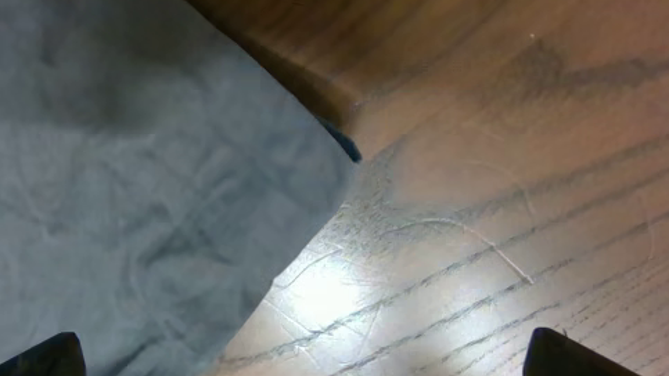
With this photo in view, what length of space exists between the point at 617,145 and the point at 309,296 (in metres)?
0.125

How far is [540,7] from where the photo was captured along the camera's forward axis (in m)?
0.151

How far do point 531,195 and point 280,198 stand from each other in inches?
3.62

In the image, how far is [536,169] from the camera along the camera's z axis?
167mm

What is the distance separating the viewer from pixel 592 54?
15.6 cm

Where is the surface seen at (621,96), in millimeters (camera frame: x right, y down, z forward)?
(97, -31, 160)

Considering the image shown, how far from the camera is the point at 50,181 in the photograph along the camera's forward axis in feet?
0.539

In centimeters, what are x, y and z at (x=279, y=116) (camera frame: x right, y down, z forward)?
(-2.0, -2.5, 15.9)

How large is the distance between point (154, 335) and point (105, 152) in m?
0.080

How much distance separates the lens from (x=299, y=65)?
6.09 inches

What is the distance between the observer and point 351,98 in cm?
15.8

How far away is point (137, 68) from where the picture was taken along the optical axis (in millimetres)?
154

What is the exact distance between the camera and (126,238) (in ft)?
0.563

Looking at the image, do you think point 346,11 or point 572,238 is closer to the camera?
point 346,11

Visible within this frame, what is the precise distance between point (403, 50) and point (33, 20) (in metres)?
0.127

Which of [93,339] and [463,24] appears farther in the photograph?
[93,339]

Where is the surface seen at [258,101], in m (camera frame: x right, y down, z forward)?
(-0.027, -0.030, 0.158)

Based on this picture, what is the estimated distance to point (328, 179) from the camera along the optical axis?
166 millimetres

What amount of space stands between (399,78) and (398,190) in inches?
1.58

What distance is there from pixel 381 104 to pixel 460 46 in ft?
0.104

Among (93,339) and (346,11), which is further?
(93,339)
